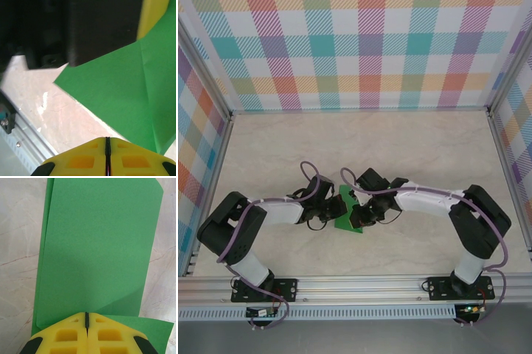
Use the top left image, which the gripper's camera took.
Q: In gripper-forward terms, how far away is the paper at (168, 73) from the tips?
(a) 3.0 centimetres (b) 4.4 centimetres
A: a
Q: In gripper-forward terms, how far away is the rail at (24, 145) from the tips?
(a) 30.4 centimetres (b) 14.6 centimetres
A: b
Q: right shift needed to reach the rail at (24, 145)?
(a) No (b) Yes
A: a
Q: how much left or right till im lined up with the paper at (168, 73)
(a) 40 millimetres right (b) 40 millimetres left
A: a
